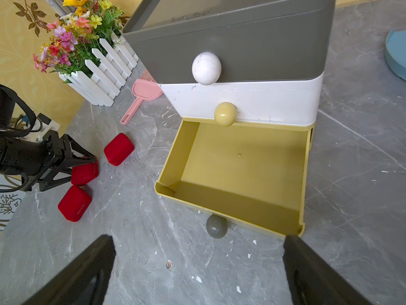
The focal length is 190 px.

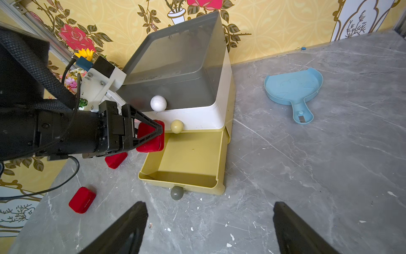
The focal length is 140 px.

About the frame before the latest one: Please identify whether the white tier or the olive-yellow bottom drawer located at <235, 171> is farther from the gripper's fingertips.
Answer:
The olive-yellow bottom drawer.
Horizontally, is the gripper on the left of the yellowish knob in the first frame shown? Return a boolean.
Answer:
True
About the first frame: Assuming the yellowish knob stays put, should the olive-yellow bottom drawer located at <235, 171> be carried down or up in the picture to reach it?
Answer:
Up.
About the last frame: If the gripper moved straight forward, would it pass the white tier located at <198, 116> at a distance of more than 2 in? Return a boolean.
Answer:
False
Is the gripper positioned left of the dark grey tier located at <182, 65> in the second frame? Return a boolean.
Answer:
False
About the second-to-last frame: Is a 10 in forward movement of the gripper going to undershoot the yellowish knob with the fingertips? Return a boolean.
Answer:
False
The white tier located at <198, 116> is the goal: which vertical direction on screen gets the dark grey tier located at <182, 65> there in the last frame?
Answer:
Down.
